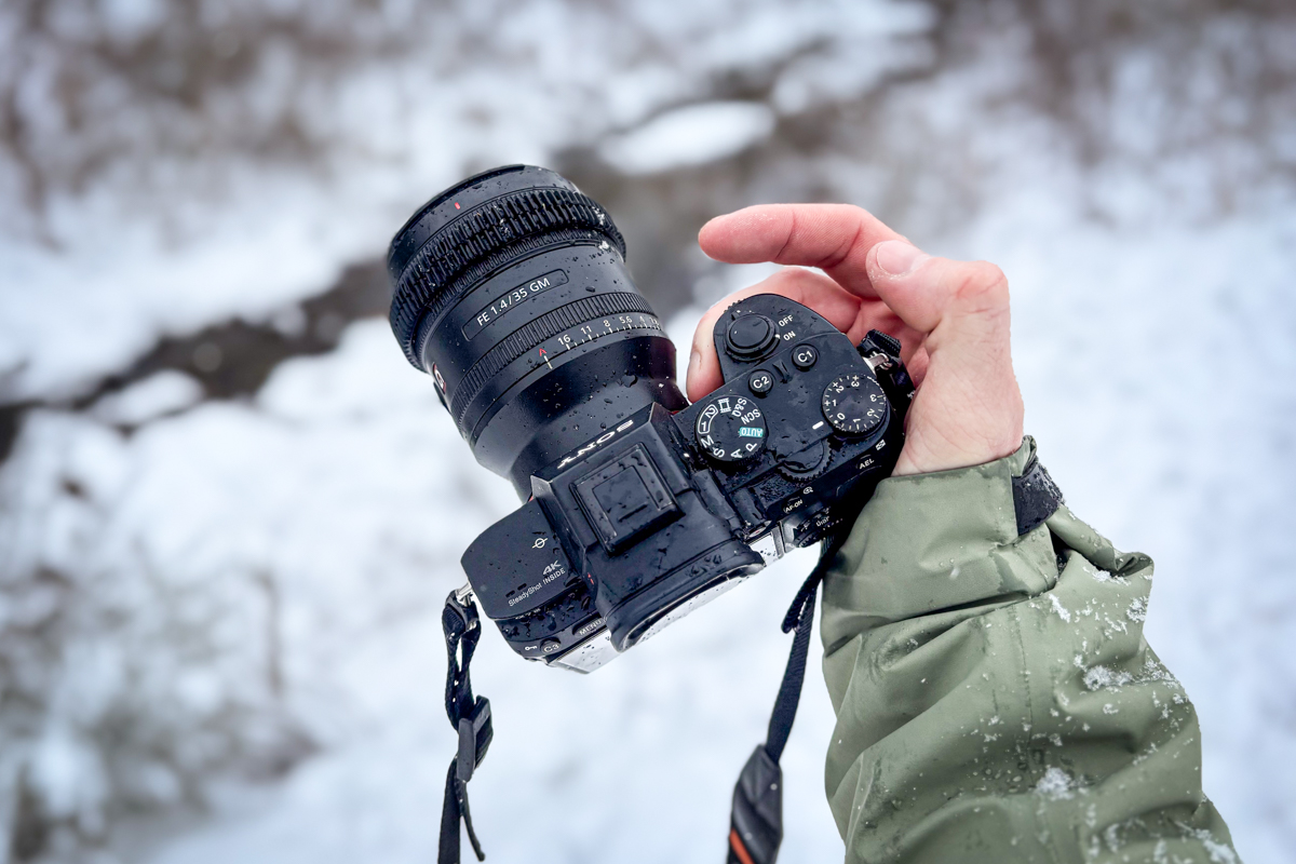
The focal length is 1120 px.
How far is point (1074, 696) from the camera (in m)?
0.27
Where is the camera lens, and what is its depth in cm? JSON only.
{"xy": [525, 318], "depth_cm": 32.0}
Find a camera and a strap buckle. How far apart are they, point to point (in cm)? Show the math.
Camera: pixel (624, 419), depth ~ 31.1 cm
Strap buckle: pixel (473, 739), depth ~ 32.4 cm
Difference across the image ~ 10.2 cm
Depth difference = 32.4 - 31.1 = 1.3 cm
Total distance = sqrt(difference across the image**2 + depth difference**2) = sqrt(10.2**2 + 1.3**2) = 10.3 cm
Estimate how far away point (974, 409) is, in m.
0.30
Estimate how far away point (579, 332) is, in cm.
32.0
